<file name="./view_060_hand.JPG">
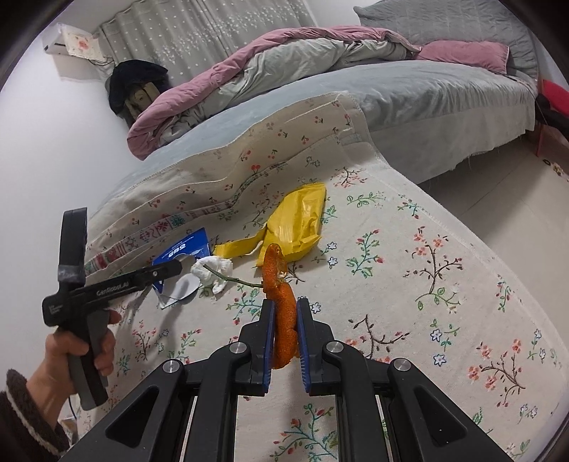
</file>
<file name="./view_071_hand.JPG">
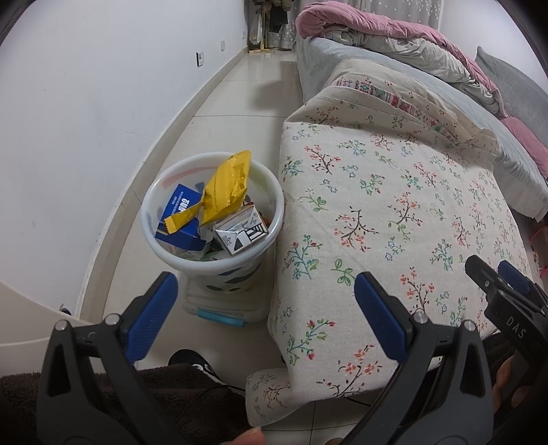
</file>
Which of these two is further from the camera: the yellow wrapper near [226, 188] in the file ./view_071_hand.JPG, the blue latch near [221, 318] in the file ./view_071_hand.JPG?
The more distant is the blue latch.

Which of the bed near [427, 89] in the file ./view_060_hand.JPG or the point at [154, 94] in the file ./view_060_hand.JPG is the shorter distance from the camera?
The bed near [427, 89] in the file ./view_060_hand.JPG is closer to the camera.

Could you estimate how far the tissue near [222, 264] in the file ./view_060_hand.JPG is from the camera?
Its depth is about 21.7cm.

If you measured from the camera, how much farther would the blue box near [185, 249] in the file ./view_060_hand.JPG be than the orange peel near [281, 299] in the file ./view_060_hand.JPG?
13.8cm farther.

